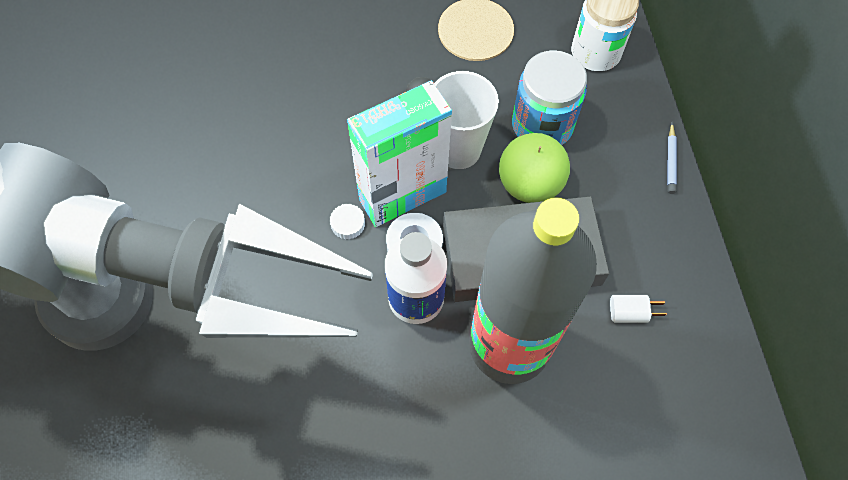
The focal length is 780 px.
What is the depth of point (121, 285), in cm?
82.2
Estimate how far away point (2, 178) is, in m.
0.582
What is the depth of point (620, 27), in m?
0.905
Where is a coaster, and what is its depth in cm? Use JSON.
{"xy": [476, 29], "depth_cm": 100.1}
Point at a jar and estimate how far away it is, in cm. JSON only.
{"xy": [550, 96], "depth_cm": 84.4}
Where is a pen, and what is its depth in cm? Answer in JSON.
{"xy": [672, 162], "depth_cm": 91.7}
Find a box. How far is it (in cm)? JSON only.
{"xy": [401, 152], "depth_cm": 77.2}
